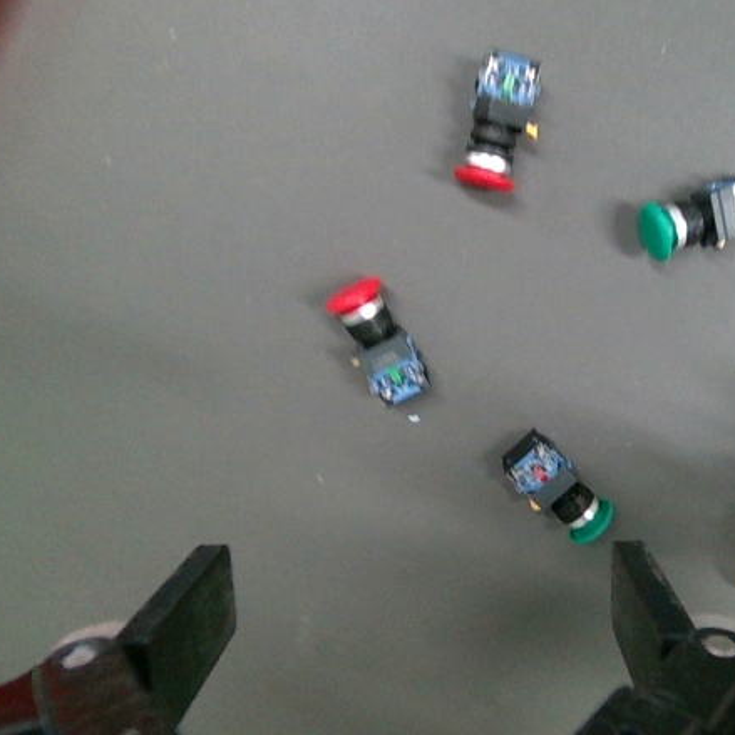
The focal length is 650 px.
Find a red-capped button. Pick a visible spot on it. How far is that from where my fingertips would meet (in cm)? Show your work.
Where the fingertips would meet: at (424, 585), depth ≈ 16.4 cm
Red-capped button: at (365, 290), depth ≈ 39.9 cm
Forward = object depth − fingertip depth = 39.9 − 16.4 = 23.5 cm
Right of the fingertips ≈ -5.1 cm
Down from the fingertips ≈ -9.3 cm
Straight-line distance = √(forward² + right² + down²) = √(23.5² + (-5.1)² + (-9.3)²) = 25.8 cm
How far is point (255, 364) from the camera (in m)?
0.435
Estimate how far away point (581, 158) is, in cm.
41.5
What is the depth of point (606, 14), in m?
0.396
